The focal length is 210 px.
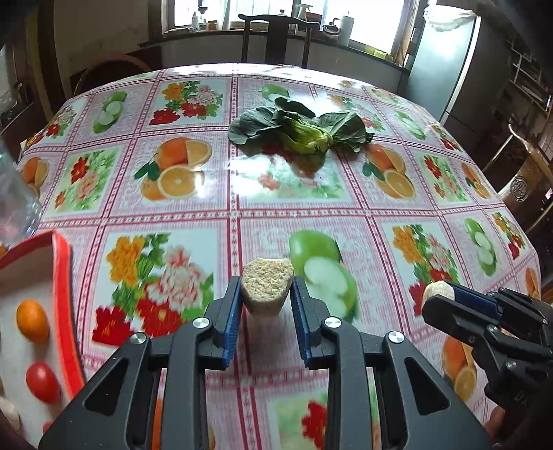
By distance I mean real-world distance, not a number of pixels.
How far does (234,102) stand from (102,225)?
0.733 feet

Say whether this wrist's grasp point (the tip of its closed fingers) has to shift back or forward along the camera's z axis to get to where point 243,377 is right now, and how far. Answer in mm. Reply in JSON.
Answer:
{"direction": "back", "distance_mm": 26}

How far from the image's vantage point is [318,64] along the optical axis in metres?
1.053

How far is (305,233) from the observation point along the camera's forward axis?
16.9 cm

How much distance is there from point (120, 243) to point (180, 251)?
57 millimetres

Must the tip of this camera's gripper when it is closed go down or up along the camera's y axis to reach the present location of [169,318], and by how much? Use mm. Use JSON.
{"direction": "down", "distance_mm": 25}

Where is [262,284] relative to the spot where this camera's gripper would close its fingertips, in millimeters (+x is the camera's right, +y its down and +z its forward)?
(-1, -7, -28)

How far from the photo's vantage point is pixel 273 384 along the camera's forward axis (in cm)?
10.4

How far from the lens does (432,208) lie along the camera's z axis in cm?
20.7

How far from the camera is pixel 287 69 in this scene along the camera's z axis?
303 millimetres

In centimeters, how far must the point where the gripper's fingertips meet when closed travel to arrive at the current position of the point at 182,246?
6.9

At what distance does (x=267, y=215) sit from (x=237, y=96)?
7.75 inches

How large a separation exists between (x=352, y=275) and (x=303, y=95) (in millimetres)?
273

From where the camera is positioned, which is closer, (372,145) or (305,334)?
(305,334)

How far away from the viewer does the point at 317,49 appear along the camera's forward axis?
97.2cm

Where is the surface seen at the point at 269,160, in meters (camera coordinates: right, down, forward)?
(0.004, -0.069, 0.214)

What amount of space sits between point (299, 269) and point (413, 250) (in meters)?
0.122

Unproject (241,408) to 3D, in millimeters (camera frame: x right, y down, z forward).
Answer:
(-14, 108, 92)

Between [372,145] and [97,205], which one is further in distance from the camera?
[372,145]

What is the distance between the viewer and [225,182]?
192mm

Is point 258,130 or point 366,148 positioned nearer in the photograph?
point 258,130

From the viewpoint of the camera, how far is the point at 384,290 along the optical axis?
146mm

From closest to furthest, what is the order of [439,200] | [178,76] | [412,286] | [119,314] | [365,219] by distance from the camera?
[119,314] → [412,286] → [365,219] → [439,200] → [178,76]

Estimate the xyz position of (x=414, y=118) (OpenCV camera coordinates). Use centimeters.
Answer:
(29.7, -21.6, 30.8)

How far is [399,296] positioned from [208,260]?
155 millimetres

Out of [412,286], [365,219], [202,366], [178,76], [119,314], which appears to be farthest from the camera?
[178,76]

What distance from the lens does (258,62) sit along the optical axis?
1.011 m
